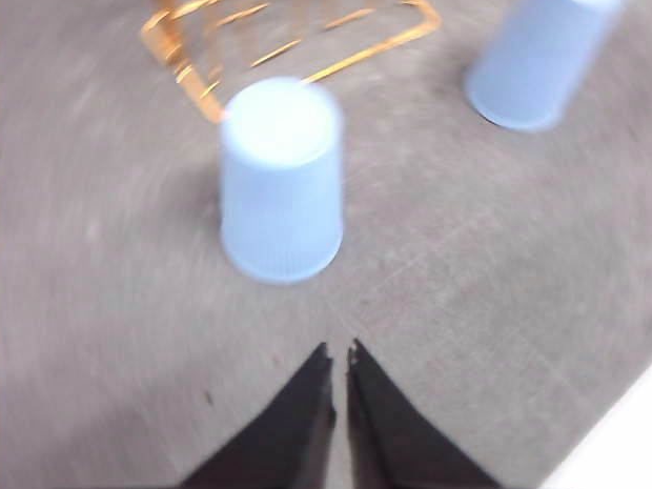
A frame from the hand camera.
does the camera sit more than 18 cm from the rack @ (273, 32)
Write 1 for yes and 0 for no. 1
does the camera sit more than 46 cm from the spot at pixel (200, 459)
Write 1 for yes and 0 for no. 0
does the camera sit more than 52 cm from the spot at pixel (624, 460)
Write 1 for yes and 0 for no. 0
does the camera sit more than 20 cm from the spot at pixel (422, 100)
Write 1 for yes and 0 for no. 1
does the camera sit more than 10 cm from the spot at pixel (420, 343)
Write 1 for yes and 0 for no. 1
